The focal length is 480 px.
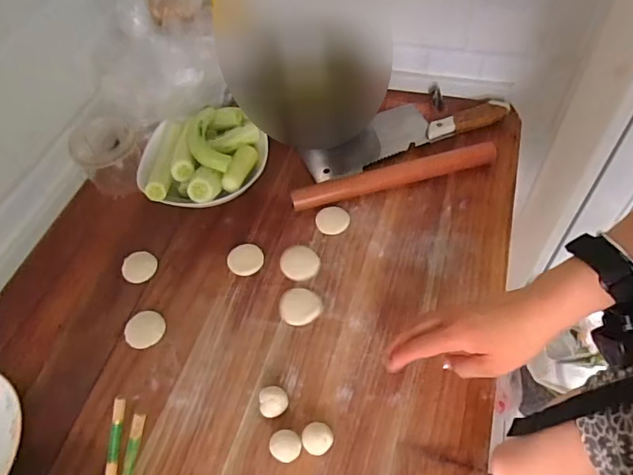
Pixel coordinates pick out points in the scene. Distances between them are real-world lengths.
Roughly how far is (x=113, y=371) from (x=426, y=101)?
0.581 m

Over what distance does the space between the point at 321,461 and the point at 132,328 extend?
257 mm

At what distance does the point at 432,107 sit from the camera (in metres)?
0.740

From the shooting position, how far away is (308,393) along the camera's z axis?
49.8 centimetres

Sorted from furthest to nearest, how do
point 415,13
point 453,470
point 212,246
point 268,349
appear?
1. point 415,13
2. point 212,246
3. point 268,349
4. point 453,470

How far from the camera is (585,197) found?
913mm

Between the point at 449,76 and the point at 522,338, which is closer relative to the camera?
the point at 522,338

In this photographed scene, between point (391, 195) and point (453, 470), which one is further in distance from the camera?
point (391, 195)

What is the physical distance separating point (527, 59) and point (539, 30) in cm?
4.3

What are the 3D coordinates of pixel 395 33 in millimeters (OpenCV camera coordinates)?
(120, -309, 723)

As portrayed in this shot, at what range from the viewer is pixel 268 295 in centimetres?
57.3

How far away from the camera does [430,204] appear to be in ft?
2.077

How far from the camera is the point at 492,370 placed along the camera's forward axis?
1.350 ft

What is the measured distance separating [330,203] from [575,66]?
41.6 cm

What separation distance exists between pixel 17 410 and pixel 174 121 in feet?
1.330

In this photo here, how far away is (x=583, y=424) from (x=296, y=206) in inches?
16.66

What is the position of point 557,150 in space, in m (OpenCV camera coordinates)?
(0.422, -0.152, 0.839)

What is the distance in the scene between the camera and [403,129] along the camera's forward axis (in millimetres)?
714

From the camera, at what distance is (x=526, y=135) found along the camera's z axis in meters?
0.813

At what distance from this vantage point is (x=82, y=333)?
1.824 feet

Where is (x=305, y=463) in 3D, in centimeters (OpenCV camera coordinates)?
(-1.1, 21.5, 45.8)

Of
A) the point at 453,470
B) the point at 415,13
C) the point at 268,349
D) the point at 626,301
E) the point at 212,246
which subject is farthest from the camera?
the point at 415,13

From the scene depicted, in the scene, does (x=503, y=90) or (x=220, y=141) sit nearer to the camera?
(x=220, y=141)
